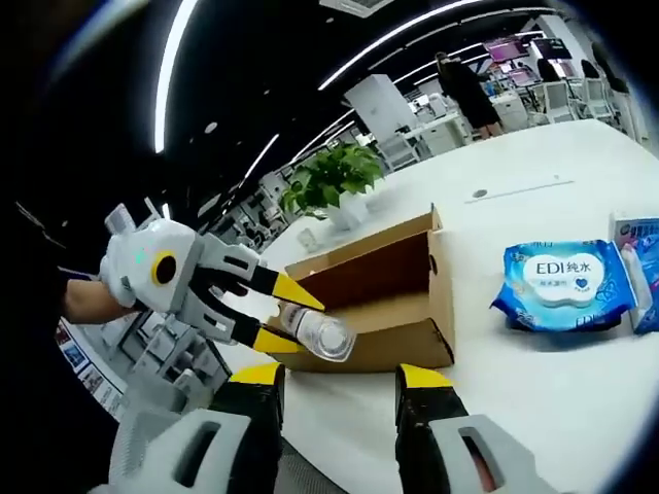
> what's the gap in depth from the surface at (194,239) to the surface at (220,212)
It's 4.656m farther away.
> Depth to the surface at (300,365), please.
Roughly 0.332m.
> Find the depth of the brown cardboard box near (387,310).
It's 0.343m away.
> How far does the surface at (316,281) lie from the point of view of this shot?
Roughly 0.417m.
